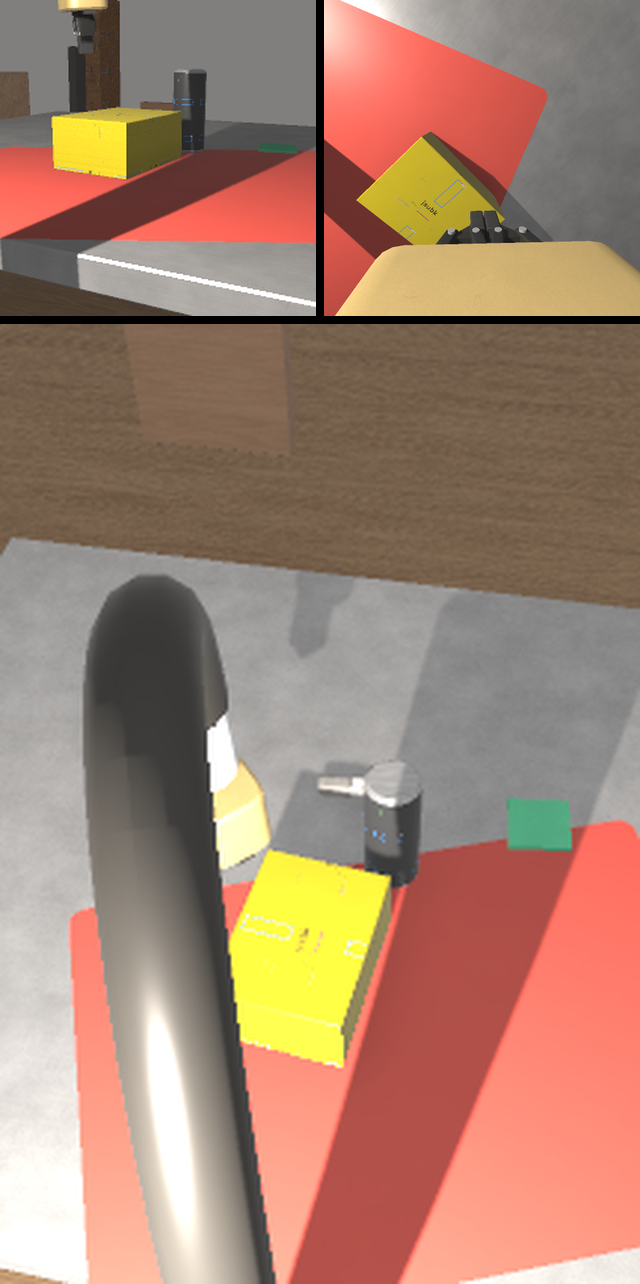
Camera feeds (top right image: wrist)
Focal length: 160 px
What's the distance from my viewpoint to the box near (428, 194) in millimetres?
approx. 207 mm
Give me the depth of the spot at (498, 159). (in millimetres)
approx. 286 mm
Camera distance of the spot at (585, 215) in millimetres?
approx. 341 mm
